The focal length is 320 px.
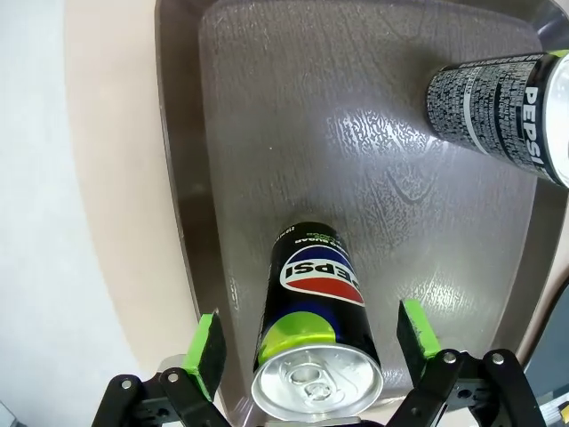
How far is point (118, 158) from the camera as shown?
0.205 m

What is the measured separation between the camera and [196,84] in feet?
0.592

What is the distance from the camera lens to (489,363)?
80mm

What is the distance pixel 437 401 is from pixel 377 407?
0.893ft

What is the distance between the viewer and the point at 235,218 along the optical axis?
0.216m

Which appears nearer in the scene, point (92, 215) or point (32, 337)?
point (92, 215)

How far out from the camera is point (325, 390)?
0.114 m

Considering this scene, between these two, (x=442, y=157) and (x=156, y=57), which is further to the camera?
(x=442, y=157)

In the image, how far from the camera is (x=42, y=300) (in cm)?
26.2

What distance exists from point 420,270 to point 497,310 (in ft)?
0.343

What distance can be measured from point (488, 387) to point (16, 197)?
13.52 inches

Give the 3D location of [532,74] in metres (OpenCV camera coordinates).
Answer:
(0.086, -0.050, 0.080)

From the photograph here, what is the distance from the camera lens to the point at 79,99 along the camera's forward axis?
18.8 centimetres

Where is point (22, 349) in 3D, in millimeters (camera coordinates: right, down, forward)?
(-353, 177, 305)

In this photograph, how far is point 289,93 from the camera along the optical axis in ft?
0.607

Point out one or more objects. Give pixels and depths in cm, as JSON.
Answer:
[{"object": "upright can", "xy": [313, 293], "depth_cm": 13.5}, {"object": "brown tray", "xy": [267, 133], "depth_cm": 19.5}]

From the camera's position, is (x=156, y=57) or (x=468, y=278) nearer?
(x=156, y=57)

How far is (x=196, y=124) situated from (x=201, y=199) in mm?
49
